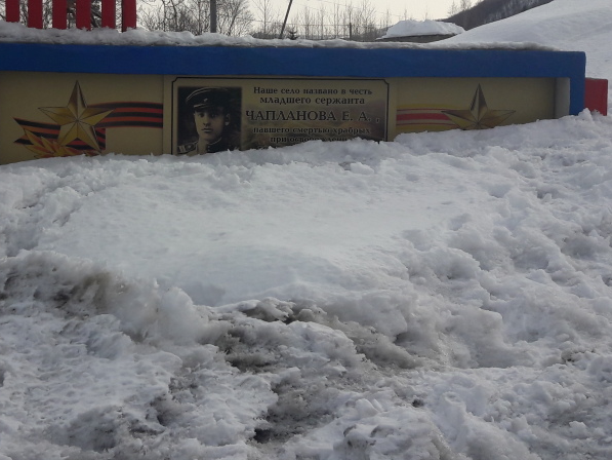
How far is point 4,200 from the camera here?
5.89 m

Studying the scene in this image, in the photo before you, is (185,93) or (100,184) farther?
(185,93)

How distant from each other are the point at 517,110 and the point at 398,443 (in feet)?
19.9

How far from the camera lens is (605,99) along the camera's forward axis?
904cm

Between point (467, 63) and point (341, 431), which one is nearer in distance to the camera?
point (341, 431)

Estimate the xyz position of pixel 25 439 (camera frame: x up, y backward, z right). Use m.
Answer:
(-0.77, -3.24, -1.03)

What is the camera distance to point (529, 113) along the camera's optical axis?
871 centimetres

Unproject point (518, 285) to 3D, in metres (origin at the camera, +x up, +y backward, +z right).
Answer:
(-0.28, -4.80, 1.08)

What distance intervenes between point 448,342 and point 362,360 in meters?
0.57

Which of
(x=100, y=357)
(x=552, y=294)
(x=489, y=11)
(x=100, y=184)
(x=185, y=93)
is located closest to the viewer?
(x=100, y=357)

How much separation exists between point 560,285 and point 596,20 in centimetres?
928

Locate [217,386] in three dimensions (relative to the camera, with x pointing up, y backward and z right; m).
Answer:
(-0.62, -3.57, -0.35)

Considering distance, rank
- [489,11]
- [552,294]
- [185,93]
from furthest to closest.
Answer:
[489,11] > [185,93] > [552,294]

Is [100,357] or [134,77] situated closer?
[100,357]

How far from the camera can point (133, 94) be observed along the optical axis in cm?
748

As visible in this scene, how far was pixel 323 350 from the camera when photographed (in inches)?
151

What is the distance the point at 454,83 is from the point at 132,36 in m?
2.97

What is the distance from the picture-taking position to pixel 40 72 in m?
7.21

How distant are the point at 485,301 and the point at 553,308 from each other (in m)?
0.31

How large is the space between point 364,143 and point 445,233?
2.58 metres

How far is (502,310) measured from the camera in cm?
456

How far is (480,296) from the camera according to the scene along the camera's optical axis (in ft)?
15.3

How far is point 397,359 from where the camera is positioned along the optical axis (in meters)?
3.90
